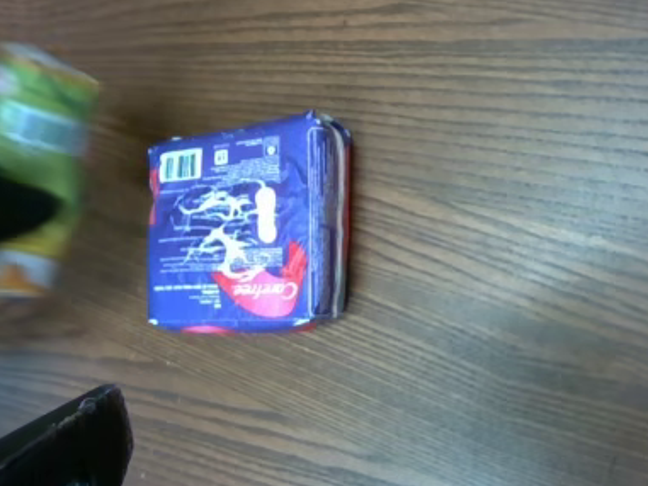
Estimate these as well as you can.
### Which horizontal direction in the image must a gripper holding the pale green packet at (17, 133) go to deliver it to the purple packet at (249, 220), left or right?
Right

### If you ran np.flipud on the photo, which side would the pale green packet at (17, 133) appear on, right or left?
Left

